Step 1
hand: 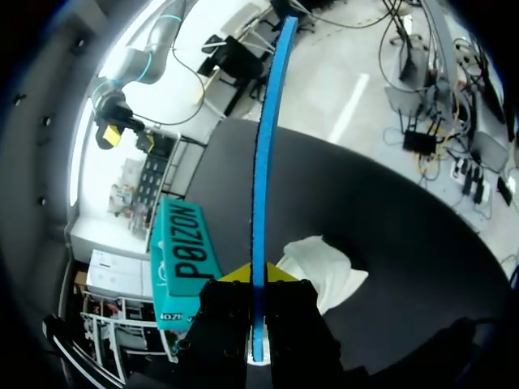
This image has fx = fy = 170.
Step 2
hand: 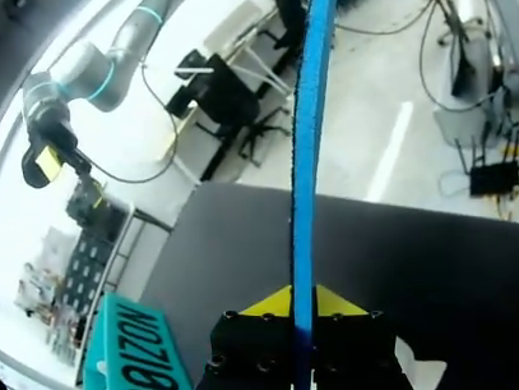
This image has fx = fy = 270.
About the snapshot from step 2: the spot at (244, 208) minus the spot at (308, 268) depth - 0.45 metres.
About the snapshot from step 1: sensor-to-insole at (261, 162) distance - 0.08 metres.
